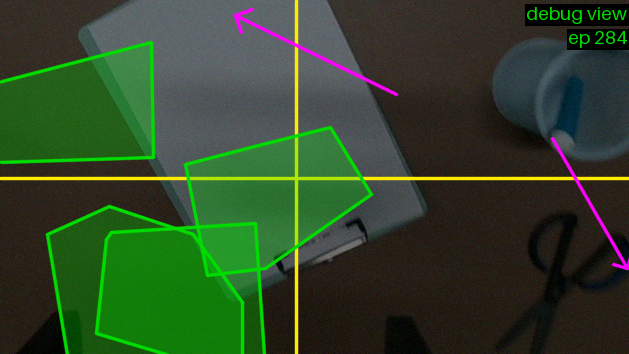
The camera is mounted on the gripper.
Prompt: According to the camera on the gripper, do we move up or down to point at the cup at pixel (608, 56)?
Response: up

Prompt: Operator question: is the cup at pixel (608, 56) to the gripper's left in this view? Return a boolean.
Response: false

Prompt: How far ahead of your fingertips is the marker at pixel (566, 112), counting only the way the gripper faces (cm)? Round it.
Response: 23

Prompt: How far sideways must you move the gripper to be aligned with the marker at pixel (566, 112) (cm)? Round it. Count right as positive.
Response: +24

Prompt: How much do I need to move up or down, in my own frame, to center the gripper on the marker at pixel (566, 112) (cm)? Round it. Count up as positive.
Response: +5

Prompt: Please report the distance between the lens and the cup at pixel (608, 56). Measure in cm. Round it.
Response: 40

